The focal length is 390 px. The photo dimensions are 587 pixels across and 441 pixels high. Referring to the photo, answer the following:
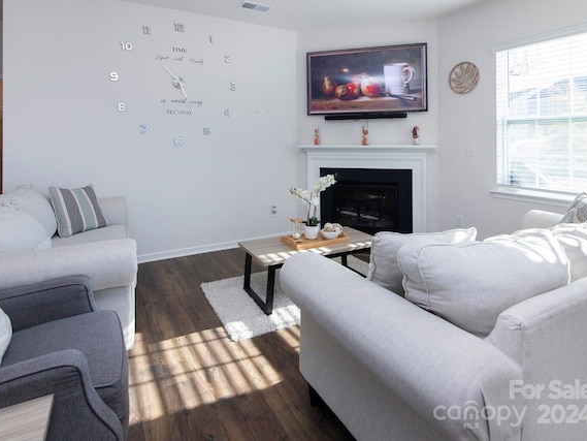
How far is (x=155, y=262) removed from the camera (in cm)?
414

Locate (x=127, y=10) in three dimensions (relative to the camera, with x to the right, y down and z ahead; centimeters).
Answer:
(-164, -206, 380)

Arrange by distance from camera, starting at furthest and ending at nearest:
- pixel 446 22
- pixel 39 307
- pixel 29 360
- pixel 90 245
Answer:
1. pixel 446 22
2. pixel 90 245
3. pixel 39 307
4. pixel 29 360

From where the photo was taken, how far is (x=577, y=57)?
3406 millimetres

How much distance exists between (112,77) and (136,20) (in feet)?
2.09

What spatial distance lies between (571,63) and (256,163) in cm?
323

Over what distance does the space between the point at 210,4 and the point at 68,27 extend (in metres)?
1.36

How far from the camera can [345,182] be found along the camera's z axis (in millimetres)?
5050

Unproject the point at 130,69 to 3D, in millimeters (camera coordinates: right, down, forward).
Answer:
(-1638, -1513, 3874)

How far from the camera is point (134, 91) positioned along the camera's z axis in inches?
154

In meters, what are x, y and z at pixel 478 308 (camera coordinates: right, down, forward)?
(0.53, 0.25, 1.13)

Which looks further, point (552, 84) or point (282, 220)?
point (282, 220)

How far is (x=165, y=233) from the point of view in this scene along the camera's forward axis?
4269 millimetres

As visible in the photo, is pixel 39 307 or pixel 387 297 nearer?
pixel 387 297

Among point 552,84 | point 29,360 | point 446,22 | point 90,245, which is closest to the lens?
point 29,360

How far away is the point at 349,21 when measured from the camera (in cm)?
458

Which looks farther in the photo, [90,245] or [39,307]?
[90,245]

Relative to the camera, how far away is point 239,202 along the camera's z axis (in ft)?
15.4

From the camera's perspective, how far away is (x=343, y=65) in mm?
4740

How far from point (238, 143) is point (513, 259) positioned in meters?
3.78

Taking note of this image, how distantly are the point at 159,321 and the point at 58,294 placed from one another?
112 centimetres

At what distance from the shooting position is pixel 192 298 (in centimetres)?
314

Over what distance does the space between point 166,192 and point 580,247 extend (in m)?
3.72
